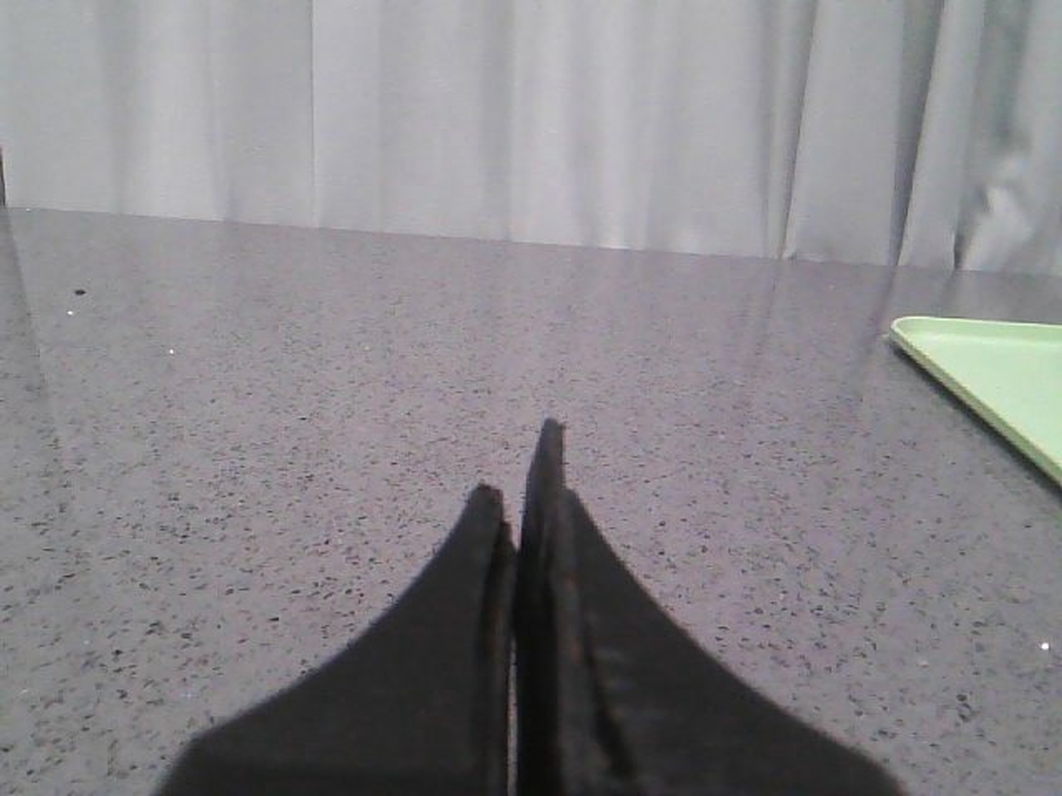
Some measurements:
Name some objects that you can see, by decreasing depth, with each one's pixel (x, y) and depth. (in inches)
white curtain: [928, 133]; 28.2 in
green cutting board: [1009, 373]; 19.2 in

